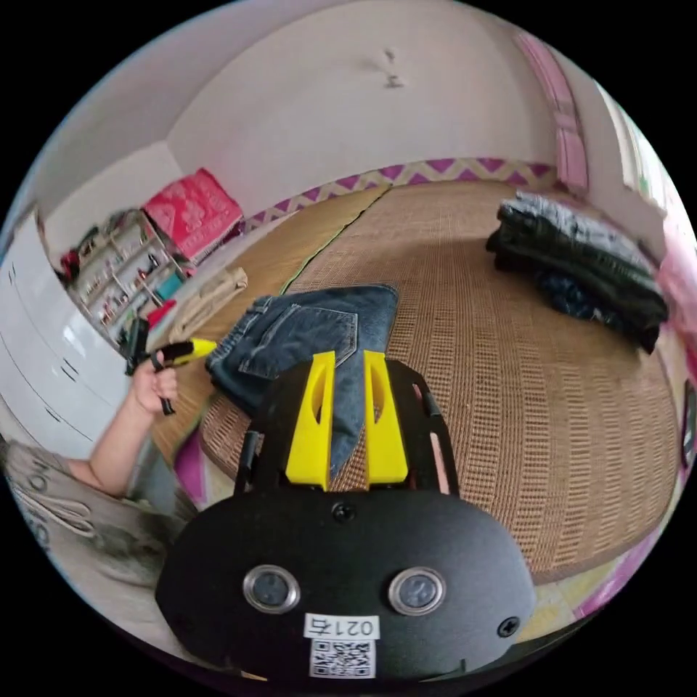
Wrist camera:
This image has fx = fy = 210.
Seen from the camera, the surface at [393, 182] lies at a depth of 1.4 meters.
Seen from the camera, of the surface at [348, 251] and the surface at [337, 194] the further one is the surface at [337, 194].
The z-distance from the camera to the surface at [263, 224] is 2.1 meters.
